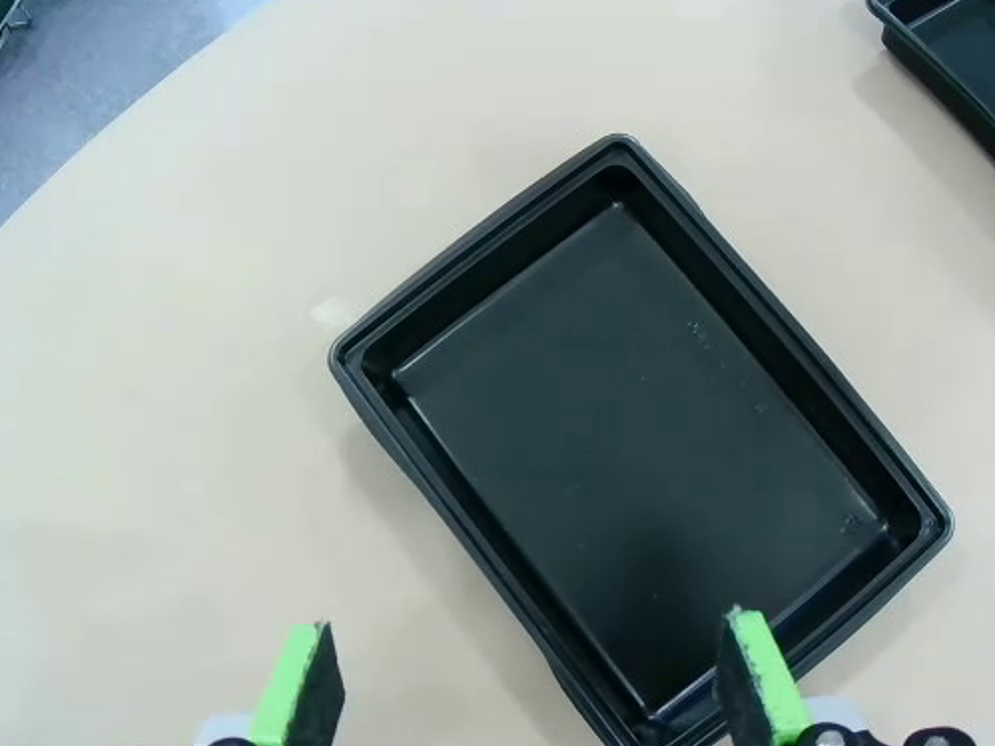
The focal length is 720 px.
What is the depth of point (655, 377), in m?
0.265
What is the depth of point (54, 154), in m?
1.180
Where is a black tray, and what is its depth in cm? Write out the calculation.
Position in the image: (651, 459)
Opposite edges: (485, 570), (796, 327)
Span in pixels = sqrt((796 - 485)^2 + (570 - 327)^2) = 395 px
Real span: about 13.4 cm
Distance from the camera = focal length * real span / span in pixels = 720 * 13.4 / 395 = 24.4 cm
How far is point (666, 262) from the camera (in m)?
0.271
